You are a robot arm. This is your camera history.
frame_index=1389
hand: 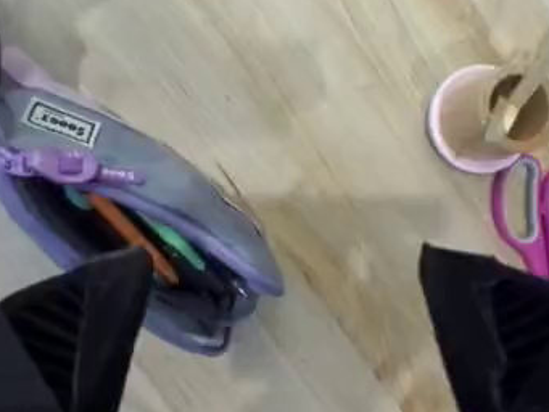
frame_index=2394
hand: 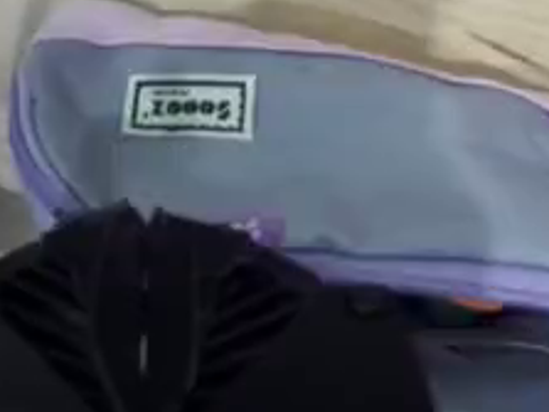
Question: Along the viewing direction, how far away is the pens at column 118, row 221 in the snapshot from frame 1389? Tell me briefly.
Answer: I'd estimate 364 mm.

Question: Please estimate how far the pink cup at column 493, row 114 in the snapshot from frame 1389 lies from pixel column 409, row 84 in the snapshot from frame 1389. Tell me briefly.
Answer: My estimate is 82 mm.

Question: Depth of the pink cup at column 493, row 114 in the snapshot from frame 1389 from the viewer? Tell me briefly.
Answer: Roughly 379 mm.

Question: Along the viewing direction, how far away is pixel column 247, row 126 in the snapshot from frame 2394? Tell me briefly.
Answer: Depth: 265 mm.

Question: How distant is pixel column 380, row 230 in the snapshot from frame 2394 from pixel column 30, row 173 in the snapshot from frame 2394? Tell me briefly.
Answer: Close to 100 mm.

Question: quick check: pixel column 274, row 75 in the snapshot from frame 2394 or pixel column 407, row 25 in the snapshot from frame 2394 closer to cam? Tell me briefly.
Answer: That would be pixel column 274, row 75 in the snapshot from frame 2394.

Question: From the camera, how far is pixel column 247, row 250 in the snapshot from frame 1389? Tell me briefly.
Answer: 355 mm from the camera.

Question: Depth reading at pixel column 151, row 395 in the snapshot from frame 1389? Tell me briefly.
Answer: 427 mm, roughly.

